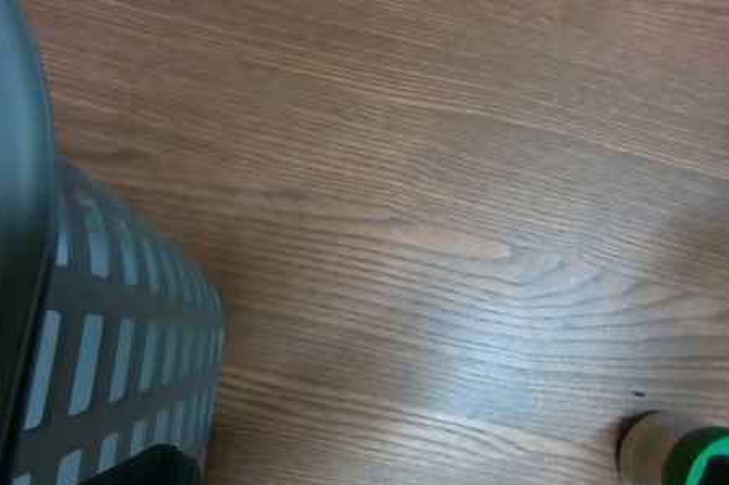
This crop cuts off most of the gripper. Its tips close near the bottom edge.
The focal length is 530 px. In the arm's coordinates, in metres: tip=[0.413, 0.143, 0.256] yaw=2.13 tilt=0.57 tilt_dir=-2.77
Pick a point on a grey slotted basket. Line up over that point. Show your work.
Grey slotted basket: pixel (126, 348)
Going straight down, the gripper lands at: (395, 380)
Error right in the image ≈ -0.096 m
Error up in the image ≈ 0.022 m
Image right, in the arm's axes = (cos(yaw), sin(yaw)) = (cos(2.13), sin(2.13)) = (-0.531, 0.848)
Image up, in the arm's axes = (-sin(yaw), cos(yaw)) = (-0.848, -0.531)
Move = error right × image right + error up × image up = -0.096 × (-0.531, 0.848) + 0.022 × (-0.848, -0.531) = (0.032, -0.093) m
Goal = tip + move = (0.413, 0.143) + (0.032, -0.093) = (0.445, 0.050) m
Distance to move = √(0.032² + (-0.093)²) = 0.098 m
Already lined up (within 0.02 m)? 0.098 ≥ 0.02, so no
